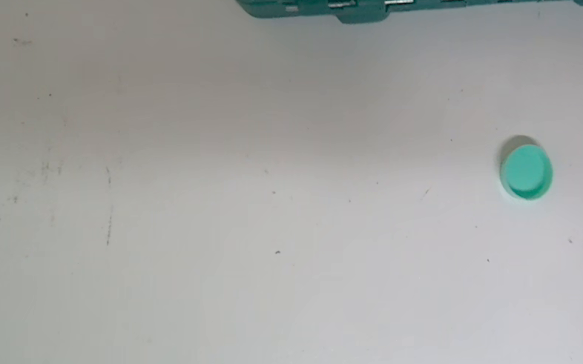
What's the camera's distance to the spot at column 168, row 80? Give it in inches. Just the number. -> 9.7
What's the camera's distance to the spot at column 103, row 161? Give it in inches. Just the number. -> 9.7
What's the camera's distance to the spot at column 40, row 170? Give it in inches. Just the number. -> 9.7
